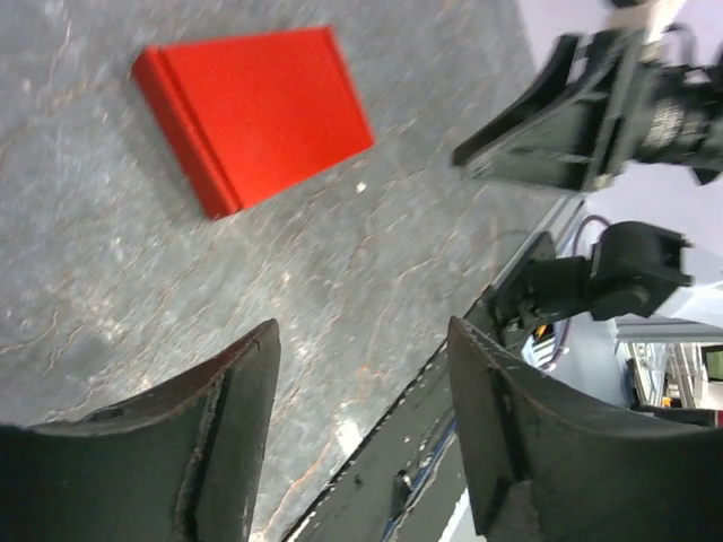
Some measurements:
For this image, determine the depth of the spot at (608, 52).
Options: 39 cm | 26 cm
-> 26 cm
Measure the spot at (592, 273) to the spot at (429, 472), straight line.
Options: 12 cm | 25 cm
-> 25 cm
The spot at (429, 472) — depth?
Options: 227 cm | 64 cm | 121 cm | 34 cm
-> 34 cm
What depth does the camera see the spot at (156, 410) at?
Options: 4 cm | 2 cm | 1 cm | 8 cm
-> 8 cm
